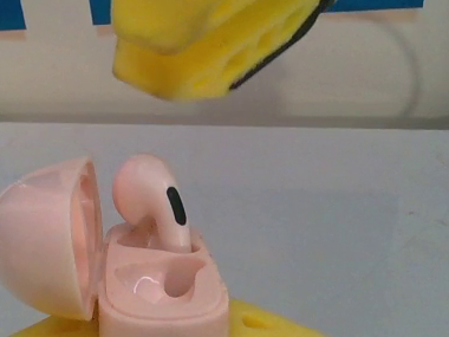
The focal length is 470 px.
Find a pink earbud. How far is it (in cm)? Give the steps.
Position in the image: (147, 195)
Opposite edges: (121, 216), (180, 198)
Apparent size = sqrt((180 - 121)^2 + (216 - 198)^2) = 62 px
True size: about 1.2 cm
Distance = focal length * true size / apparent size = 470 * 1.2 / 62 = 9.1 cm
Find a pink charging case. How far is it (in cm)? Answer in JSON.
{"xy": [52, 278], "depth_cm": 6.7}
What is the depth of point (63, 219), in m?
0.067
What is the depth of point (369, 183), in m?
0.430
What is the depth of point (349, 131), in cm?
54.0
